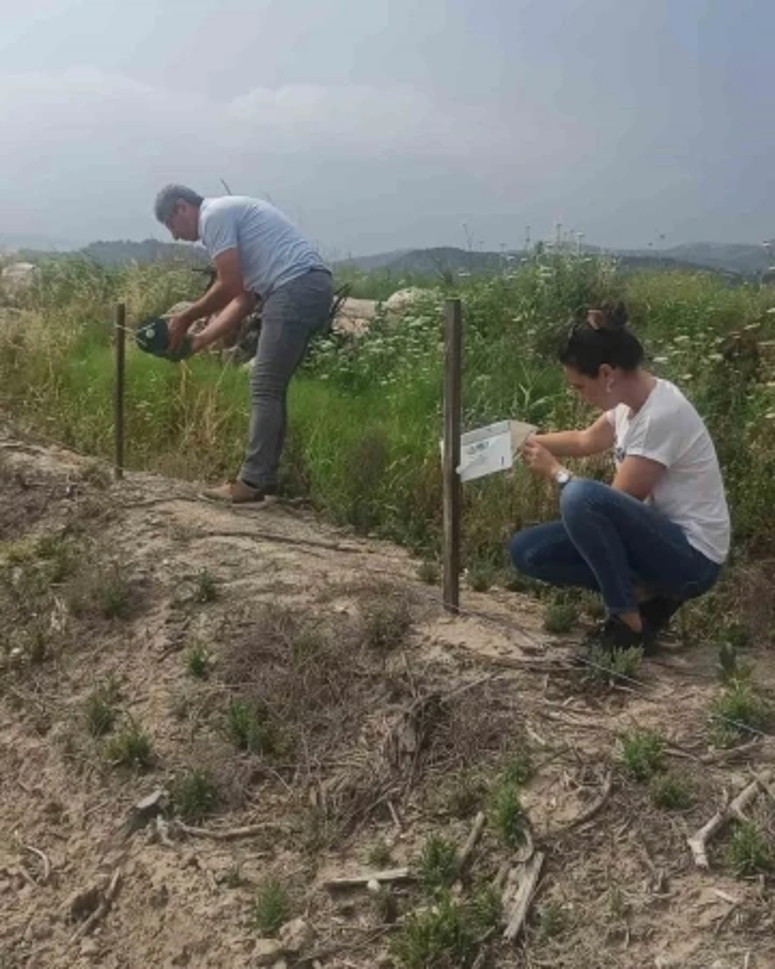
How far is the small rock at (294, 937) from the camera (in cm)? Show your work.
Endpoints: (296, 917), (296, 952)
Physical size ≈ 8.8 cm
Size in pixels = 952 - 917 = 35 px
Focal length ≈ 1250 px
Depth = focal length · physical size / size in pixels = 1250 · 8.8 / 35 = 314.3 cm
